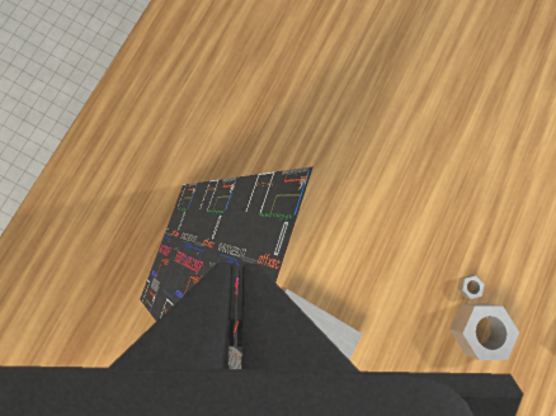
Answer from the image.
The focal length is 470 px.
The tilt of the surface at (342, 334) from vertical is 90 deg.
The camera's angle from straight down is 10 deg.
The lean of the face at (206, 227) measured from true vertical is 18 deg.
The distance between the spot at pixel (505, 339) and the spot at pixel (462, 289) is 1.7 in.
